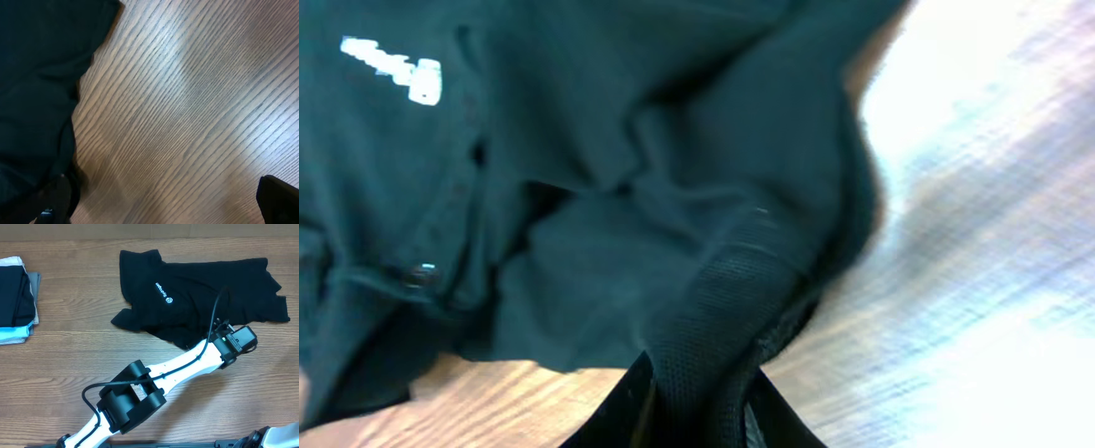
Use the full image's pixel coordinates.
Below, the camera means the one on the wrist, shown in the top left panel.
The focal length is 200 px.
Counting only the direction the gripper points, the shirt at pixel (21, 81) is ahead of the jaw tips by 22 centimetres.
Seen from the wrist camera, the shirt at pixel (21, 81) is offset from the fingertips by 21 centimetres left.
